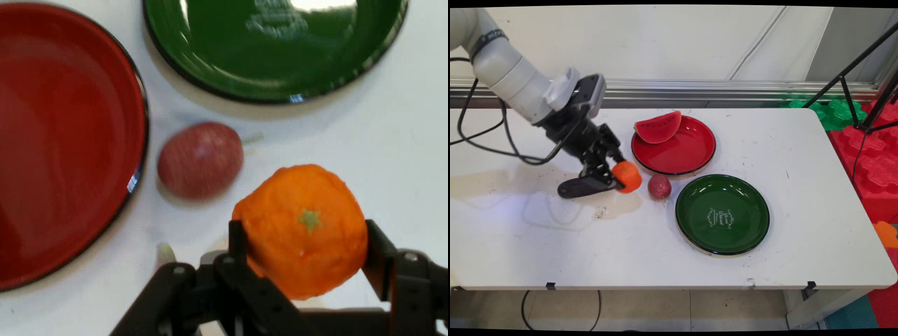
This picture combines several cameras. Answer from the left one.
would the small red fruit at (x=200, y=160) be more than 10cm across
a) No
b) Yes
a
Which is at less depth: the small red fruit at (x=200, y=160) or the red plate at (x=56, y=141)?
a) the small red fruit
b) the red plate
a
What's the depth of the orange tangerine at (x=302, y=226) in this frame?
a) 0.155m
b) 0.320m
a
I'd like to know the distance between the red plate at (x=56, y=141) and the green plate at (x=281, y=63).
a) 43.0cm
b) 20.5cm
b
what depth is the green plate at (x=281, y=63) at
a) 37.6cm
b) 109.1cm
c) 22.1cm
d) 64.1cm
a
